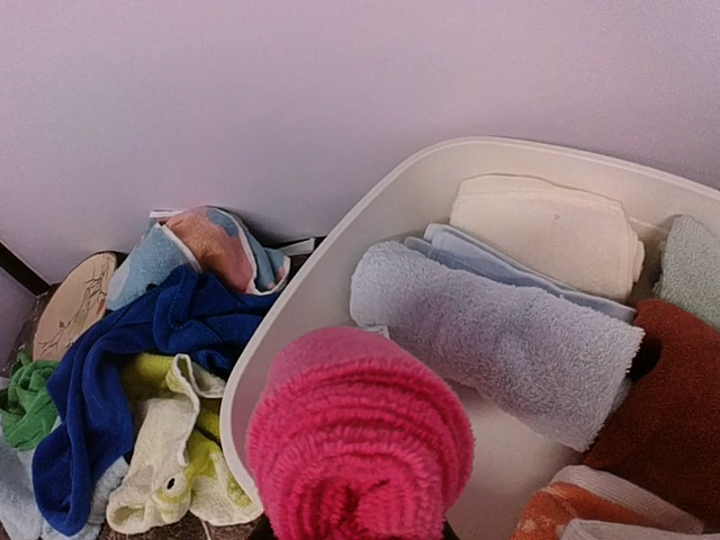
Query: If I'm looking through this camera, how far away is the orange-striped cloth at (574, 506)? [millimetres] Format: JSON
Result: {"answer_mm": 130}
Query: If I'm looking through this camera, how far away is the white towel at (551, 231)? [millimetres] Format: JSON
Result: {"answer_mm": 216}
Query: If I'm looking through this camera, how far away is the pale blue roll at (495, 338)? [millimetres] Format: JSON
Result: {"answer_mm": 185}
